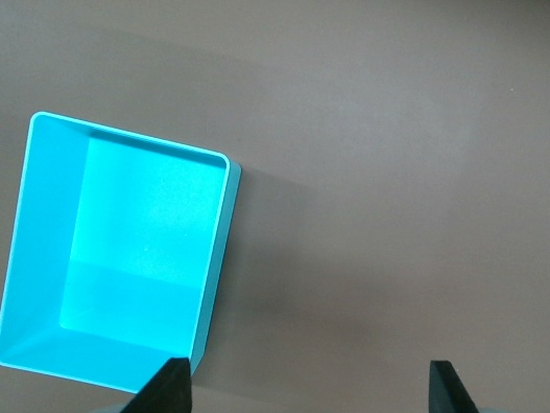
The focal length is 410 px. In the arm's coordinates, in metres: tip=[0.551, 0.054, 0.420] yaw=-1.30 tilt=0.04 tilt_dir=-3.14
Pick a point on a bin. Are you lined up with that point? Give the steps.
Bin: pixel (209, 273)
Going straight down, the gripper lands at: (333, 221)
Error right in the image: about -0.159 m
Error up in the image: about -0.054 m
Image right, in the arm's axes = (cos(yaw), sin(yaw)) = (cos(-1.30), sin(-1.30)) = (0.267, -0.964)
Image up, in the arm's axes = (-sin(yaw), cos(yaw)) = (0.964, 0.267)
Move = error right * image right + error up * image up = -0.159 * (0.267, -0.964) + (-0.054) * (0.964, 0.267) = (-0.095, 0.139) m
Target = tip + move = (0.551, 0.054) + (-0.095, 0.139) = (0.456, 0.193) m
Length of the move = sqrt((-0.095)^2 + 0.139^2) = 0.168 m
Lined up (within 0.02 m)? 0.168 >= 0.02, so no
